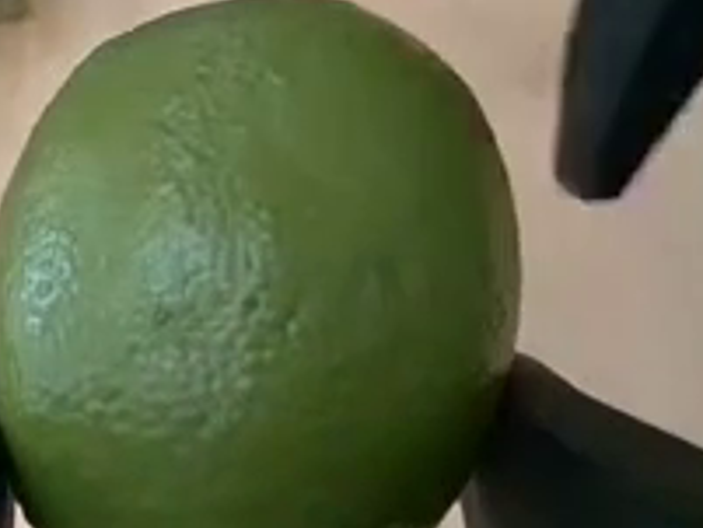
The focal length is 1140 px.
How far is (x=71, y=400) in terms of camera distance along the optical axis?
80mm

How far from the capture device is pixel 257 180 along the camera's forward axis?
0.082m

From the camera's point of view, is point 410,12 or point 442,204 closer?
point 442,204

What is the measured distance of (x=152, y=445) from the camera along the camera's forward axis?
7.9 cm

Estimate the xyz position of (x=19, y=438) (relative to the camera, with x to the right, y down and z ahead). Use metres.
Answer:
(-0.025, 0.013, 0.083)

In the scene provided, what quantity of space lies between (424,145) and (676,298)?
0.800 feet

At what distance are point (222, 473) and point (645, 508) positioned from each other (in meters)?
0.028

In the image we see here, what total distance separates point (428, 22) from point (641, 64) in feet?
0.879

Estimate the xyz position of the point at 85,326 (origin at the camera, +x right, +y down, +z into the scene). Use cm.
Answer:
(-1.9, 0.5, 8.0)

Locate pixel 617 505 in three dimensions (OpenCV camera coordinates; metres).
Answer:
(0.017, 0.016, 0.080)

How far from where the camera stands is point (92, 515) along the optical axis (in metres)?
0.082

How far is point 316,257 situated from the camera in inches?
3.17

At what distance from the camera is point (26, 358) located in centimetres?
8.2

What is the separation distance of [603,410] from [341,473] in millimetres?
25

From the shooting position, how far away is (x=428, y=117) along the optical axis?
0.090 meters

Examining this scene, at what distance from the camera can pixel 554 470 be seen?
0.089 m

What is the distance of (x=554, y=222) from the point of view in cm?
33.8

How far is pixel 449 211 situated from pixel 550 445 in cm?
1.9
